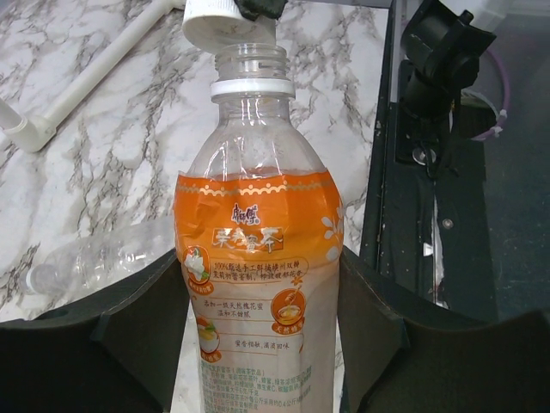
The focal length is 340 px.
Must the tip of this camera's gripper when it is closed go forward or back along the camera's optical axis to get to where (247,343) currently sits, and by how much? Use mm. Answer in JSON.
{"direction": "back", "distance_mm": 36}

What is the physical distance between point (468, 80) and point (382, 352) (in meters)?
0.403

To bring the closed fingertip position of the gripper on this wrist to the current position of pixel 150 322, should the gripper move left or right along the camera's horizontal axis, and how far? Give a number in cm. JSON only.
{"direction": "left", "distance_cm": 3.1}

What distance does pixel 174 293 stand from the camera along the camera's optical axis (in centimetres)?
12.0

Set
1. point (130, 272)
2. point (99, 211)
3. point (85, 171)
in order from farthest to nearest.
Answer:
1. point (85, 171)
2. point (99, 211)
3. point (130, 272)

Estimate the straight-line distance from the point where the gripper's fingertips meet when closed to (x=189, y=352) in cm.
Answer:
24.5

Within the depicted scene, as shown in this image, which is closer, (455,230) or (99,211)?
(455,230)

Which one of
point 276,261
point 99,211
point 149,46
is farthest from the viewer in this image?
point 149,46

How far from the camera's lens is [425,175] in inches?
17.11

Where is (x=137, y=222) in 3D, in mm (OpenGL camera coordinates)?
(-174, -14, -415)

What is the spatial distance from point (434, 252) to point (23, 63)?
707 mm

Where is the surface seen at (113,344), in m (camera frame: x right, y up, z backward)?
(-0.038, -0.031, -0.077)

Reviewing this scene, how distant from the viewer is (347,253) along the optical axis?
0.131 meters

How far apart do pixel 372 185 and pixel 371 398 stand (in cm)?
36.7

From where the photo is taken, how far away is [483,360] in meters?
0.045

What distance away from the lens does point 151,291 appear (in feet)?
0.324

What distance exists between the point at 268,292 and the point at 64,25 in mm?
742

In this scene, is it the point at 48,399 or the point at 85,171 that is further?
the point at 85,171

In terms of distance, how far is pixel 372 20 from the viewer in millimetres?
598

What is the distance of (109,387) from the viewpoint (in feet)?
0.247

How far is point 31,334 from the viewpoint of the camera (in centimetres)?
5.2

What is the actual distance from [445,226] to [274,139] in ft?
1.153

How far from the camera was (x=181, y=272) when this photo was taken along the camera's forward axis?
0.126 m

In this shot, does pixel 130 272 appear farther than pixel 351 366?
Yes

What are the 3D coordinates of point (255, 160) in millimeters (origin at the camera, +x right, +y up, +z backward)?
(-7, 16, -108)

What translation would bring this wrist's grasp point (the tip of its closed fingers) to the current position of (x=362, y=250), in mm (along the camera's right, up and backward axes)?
(104, -28, -241)
